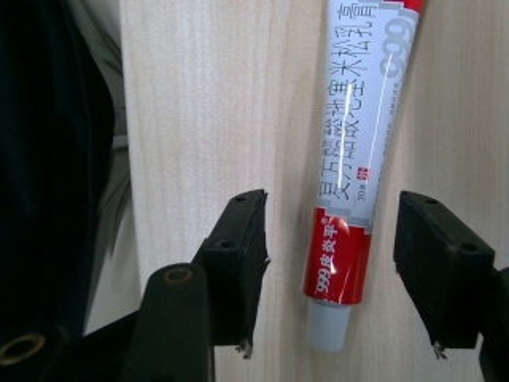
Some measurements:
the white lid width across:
13 mm
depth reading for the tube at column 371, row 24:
114 mm
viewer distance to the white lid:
116 mm
